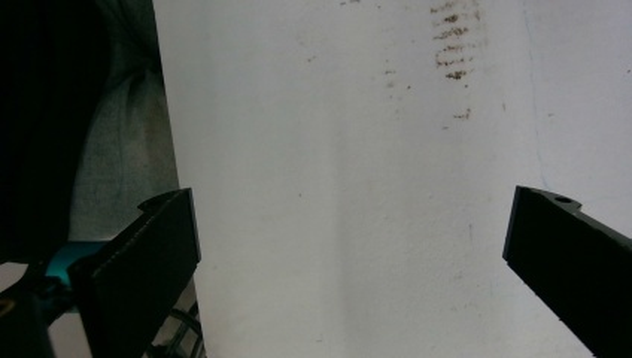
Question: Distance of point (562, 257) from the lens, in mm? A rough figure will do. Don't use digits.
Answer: seventy-seven millimetres

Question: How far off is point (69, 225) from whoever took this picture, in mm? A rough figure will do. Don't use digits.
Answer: three hundred forty-two millimetres

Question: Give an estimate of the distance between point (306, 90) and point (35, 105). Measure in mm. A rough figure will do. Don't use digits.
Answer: two hundred thirty-six millimetres

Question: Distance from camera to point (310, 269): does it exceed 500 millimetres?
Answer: no

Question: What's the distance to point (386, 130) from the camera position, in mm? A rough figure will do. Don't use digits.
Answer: two hundred sixty-nine millimetres

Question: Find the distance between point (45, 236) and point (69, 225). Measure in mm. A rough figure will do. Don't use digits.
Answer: twenty-one millimetres

